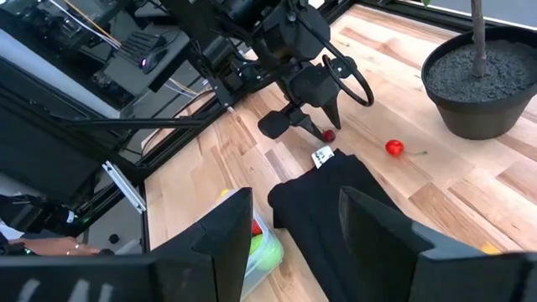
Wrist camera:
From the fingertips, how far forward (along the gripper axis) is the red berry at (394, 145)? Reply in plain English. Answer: Looking down the gripper's axis, the fingertips are behind the red berry at (394, 145) by 28.2 cm.
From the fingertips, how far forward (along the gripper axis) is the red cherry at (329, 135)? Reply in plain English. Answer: Looking down the gripper's axis, the fingertips are behind the red cherry at (329, 135) by 36.6 cm.
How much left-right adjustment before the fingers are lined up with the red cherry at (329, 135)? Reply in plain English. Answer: The lateral shift required before the jaws line up with the red cherry at (329, 135) is 8.6 cm to the right.
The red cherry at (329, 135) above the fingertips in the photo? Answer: Yes.
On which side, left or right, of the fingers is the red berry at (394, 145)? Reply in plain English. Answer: To reach the red berry at (394, 145), the hand has to go right.
